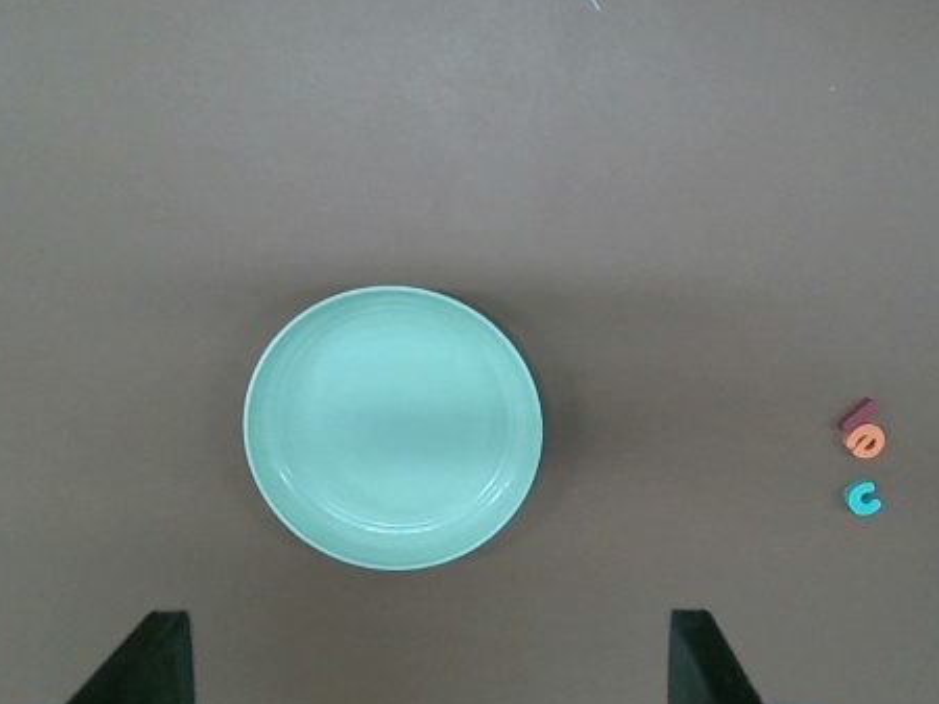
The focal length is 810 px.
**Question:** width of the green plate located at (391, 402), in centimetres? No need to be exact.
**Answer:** 20 centimetres or so.

